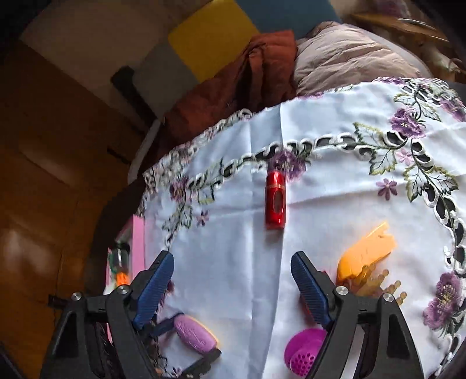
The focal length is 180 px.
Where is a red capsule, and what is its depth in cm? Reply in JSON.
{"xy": [275, 200], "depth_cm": 20.7}
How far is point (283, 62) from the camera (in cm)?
38.2
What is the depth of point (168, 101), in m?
0.839
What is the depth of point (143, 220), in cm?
41.0
